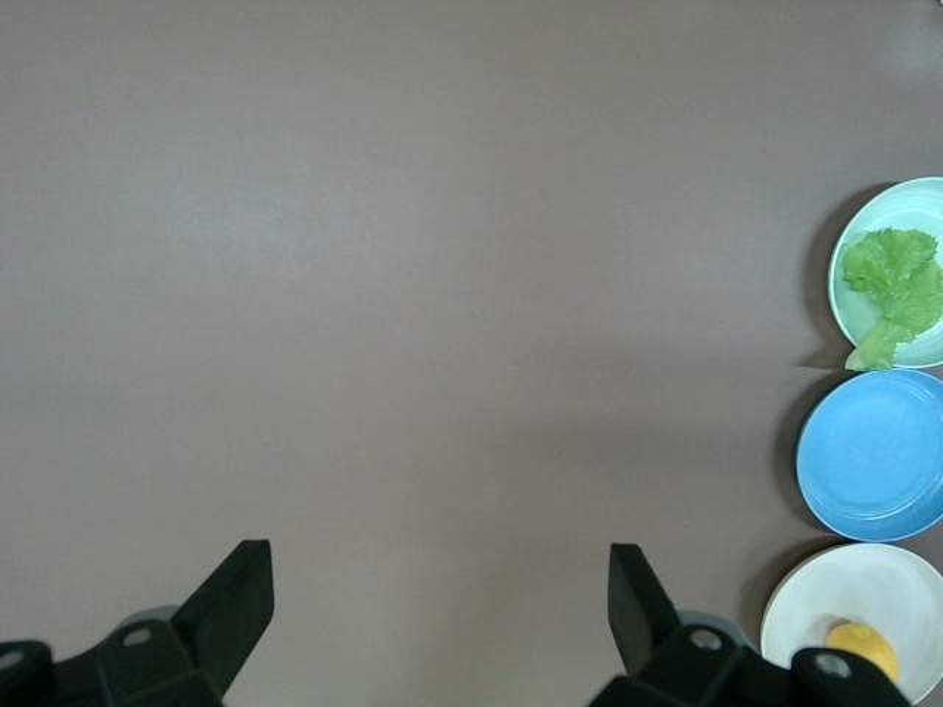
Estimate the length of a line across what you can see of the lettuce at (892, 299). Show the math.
Physical size ~ 13.1 cm
Endpoints: (890, 228), (895, 350)
Size in pixels = sqrt((895 - 890)**2 + (350 - 228)**2) = 122 px
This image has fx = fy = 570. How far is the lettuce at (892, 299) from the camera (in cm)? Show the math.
Distance = focal length * physical size / size in pixels = 570 * 13.1 / 122 = 61.2 cm
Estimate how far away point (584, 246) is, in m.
0.605
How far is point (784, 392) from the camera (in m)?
0.631
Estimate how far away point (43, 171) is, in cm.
58.4
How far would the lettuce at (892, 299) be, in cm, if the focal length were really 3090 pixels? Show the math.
Distance = focal length * physical size / size in pixels = 3090 * 13.1 / 122 = 331.8 cm
